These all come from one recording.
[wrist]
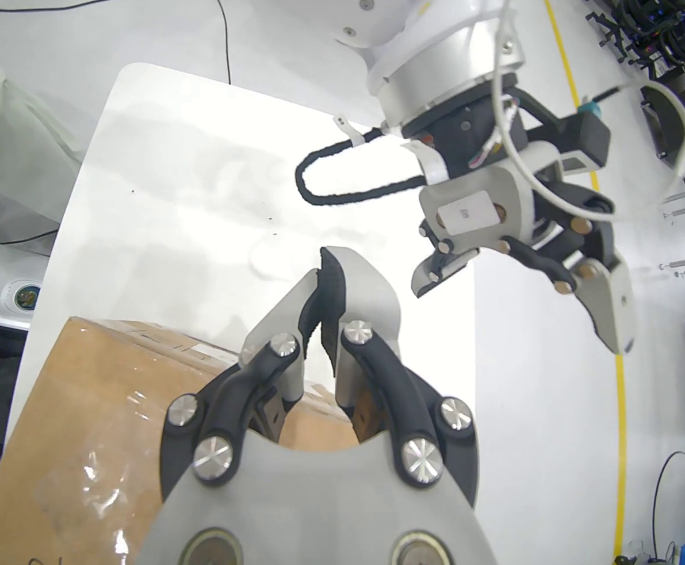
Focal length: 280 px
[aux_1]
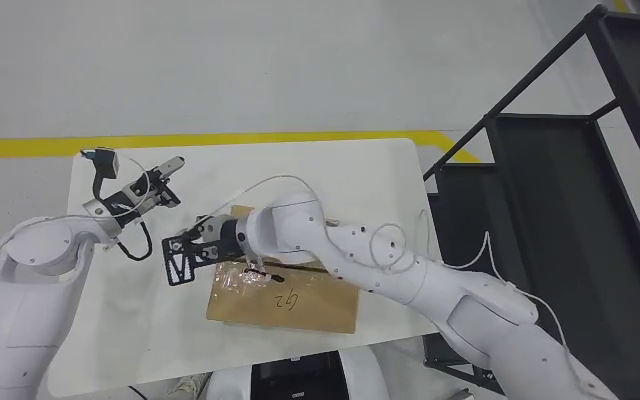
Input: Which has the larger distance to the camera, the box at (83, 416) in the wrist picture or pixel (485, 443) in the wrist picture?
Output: pixel (485, 443) in the wrist picture
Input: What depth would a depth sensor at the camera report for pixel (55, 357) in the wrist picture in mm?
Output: 150 mm
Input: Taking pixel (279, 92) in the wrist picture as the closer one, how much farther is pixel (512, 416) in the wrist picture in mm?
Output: 184 mm
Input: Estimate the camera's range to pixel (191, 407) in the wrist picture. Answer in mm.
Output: 68 mm
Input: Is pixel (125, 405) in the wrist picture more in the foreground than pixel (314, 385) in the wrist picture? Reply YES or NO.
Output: YES
